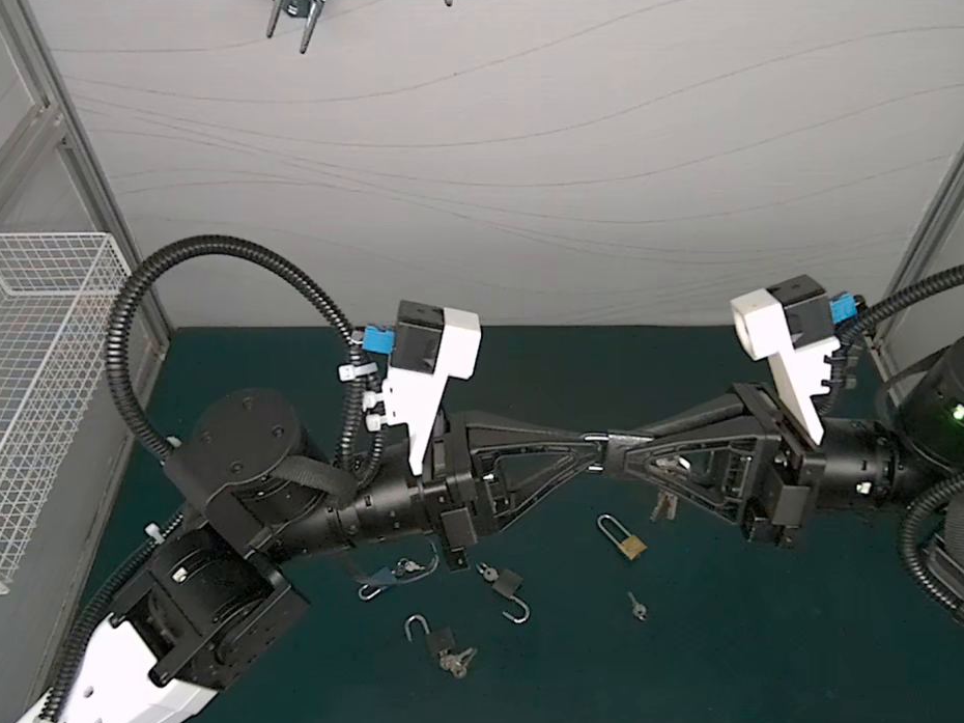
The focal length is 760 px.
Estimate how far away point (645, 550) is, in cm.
98.1
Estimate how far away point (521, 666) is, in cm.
89.3
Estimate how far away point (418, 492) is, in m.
0.445
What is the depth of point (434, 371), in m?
0.415
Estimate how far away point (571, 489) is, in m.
0.463
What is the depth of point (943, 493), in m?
0.410
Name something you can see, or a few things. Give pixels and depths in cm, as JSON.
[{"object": "black padlock open shackle", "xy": [509, 581], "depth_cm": 95.0}, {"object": "brass padlock", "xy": [631, 547], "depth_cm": 98.0}, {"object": "black padlock with keys", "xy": [457, 660], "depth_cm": 88.5}]
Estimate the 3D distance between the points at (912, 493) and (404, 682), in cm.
64.3
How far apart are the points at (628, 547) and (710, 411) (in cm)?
54.9
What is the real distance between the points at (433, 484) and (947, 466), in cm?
28.7
